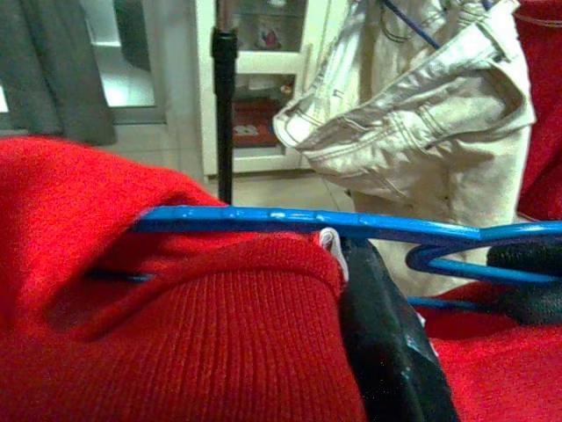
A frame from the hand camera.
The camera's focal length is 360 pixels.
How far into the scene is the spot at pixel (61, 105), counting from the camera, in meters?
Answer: 1.113
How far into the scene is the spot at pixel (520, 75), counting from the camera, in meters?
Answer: 0.337
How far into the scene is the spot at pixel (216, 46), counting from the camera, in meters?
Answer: 0.402
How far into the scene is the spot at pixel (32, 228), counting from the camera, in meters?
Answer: 0.069
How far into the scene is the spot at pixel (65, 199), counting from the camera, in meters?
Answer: 0.072
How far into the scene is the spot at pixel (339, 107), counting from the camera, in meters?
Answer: 0.542
